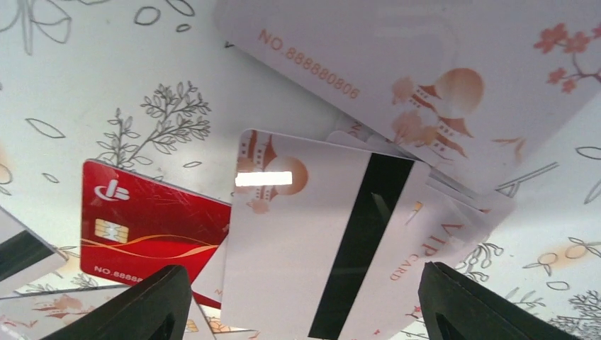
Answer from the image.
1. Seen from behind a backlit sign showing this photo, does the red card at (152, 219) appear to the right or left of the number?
Right.
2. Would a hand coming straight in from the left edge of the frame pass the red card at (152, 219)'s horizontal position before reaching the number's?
Yes.
